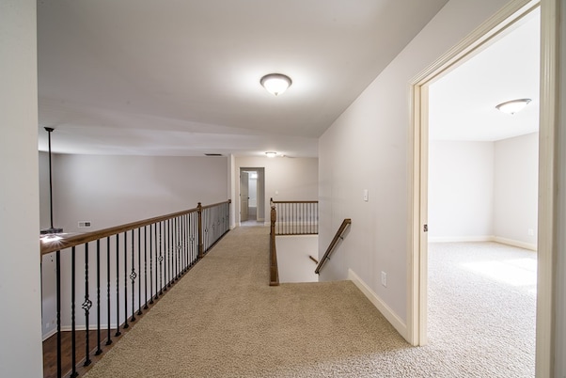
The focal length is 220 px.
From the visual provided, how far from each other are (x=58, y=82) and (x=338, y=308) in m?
3.72

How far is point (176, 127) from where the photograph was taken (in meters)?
3.91

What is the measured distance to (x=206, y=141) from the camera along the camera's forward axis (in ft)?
16.7

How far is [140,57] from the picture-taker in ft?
6.29

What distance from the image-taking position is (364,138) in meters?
2.47

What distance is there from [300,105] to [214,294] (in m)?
2.62

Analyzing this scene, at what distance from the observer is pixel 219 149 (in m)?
6.21

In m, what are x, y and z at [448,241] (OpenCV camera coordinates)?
(4.11, 1.29, 5.30)

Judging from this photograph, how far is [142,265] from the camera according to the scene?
643cm

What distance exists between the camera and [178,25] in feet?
5.08

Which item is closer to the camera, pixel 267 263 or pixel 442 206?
pixel 267 263

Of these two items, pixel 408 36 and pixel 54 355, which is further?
pixel 54 355

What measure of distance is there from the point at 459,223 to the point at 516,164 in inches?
68.0

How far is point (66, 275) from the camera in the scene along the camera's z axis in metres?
6.70

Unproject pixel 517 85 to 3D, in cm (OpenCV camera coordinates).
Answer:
(279, -123, 257)

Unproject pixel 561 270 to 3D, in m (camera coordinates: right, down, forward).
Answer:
(1.07, 0.31, 0.81)

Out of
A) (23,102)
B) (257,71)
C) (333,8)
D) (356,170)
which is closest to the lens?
(23,102)

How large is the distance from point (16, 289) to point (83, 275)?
303 inches

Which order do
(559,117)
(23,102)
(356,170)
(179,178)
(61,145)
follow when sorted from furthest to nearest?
(179,178)
(61,145)
(356,170)
(23,102)
(559,117)

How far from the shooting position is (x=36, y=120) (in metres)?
1.06

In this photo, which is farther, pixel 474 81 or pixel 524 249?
pixel 524 249

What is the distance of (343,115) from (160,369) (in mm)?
3328

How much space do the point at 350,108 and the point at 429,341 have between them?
103 inches
